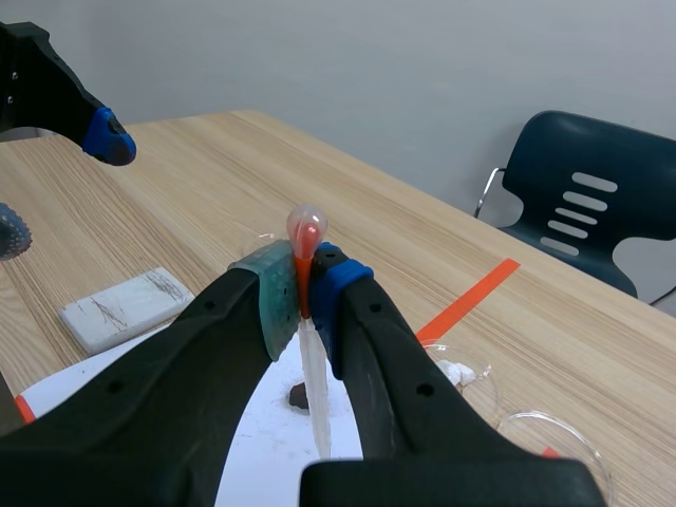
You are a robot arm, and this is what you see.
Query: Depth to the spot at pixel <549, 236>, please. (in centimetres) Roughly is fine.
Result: 119
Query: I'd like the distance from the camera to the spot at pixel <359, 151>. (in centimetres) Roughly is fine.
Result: 129
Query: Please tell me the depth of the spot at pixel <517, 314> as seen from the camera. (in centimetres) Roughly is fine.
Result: 49
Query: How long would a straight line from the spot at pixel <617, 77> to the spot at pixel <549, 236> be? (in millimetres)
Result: 438
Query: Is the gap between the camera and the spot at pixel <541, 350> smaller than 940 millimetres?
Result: Yes.
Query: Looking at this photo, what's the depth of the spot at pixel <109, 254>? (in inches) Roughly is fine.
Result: 18
